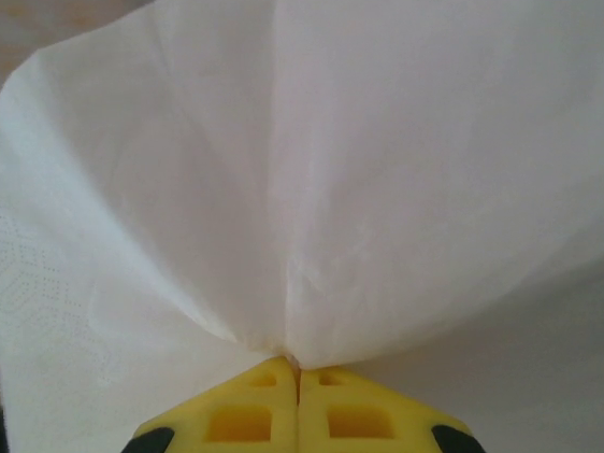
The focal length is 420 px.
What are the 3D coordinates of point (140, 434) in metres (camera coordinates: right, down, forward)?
(-0.024, 0.031, 0.063)

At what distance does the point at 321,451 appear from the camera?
0.191ft

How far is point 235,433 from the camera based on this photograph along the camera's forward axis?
0.07 metres

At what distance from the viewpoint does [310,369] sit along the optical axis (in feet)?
0.28

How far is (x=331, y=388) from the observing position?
2.99 inches

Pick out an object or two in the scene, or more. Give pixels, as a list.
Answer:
- white napkin (306, 182)

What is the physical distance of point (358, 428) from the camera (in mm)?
73

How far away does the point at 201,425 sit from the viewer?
0.07 meters

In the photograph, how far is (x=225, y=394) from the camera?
74 mm

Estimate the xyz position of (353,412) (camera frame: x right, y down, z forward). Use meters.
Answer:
(0.009, 0.031, 0.071)

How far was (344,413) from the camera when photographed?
2.80 inches
